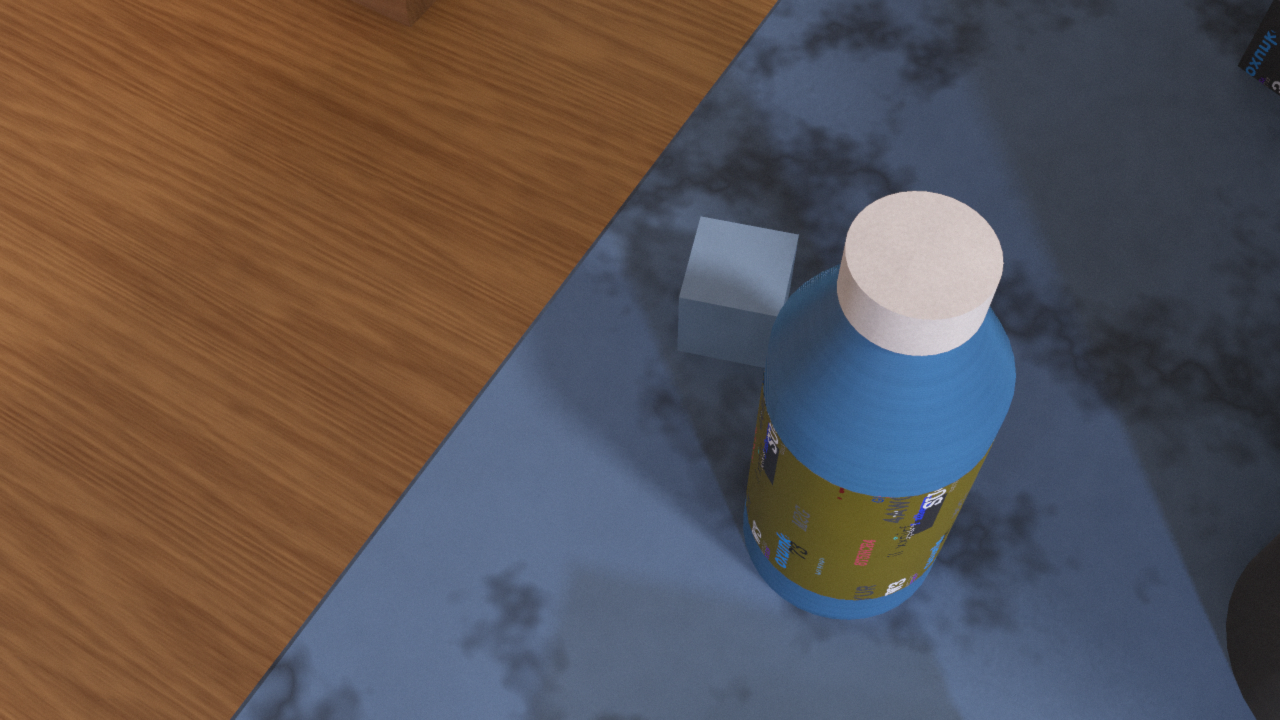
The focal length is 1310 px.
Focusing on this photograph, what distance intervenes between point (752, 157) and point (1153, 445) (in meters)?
0.153

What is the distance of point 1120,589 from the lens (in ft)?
1.159

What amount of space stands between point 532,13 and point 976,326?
1275 millimetres

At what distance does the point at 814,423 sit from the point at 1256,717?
0.513ft

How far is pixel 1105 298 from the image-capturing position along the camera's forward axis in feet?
1.315

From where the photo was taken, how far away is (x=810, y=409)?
27.3 centimetres

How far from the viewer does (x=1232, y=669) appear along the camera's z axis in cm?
34.2

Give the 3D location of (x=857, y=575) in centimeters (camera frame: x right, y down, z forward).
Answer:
(5.3, 5.3, 32.2)

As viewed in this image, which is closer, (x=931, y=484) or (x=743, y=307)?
(x=931, y=484)

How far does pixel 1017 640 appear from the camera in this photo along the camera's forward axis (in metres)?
0.346

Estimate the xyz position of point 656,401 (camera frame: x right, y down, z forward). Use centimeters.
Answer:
(0.5, 1.2, 38.4)

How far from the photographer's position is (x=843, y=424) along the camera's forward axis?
0.884 feet

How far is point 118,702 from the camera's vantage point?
1067 millimetres

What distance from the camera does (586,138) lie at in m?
1.365

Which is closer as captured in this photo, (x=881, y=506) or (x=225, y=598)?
(x=881, y=506)

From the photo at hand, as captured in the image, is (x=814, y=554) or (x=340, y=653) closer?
(x=814, y=554)

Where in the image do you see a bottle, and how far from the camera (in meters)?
(878, 408), 0.264 meters

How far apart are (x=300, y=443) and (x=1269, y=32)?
93.3 centimetres
